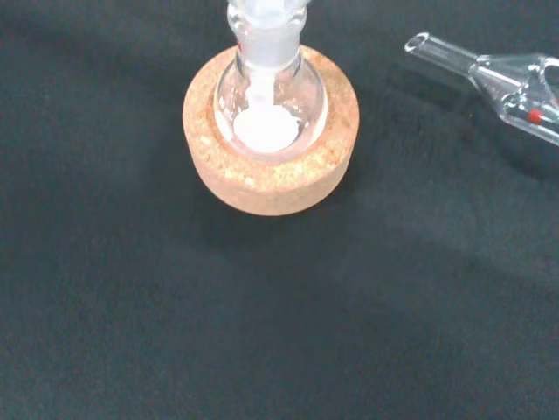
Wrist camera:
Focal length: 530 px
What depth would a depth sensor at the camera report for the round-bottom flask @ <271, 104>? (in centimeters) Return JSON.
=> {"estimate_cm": 22.1}
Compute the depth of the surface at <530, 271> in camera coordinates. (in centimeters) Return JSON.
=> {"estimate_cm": 24.4}
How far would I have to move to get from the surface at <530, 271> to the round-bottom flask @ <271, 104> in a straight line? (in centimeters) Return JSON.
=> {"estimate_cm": 13.9}
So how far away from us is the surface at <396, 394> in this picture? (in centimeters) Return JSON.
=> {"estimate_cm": 22.1}
